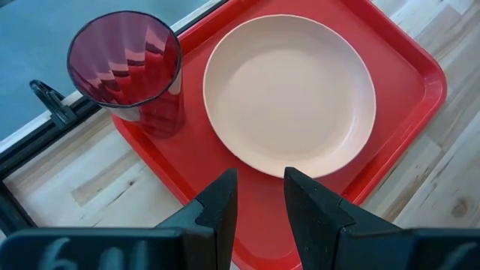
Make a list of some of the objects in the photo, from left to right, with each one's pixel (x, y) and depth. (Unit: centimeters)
- beige plate: [280, 91]; 37.4 cm
- red plastic tray: [410, 86]; 41.1 cm

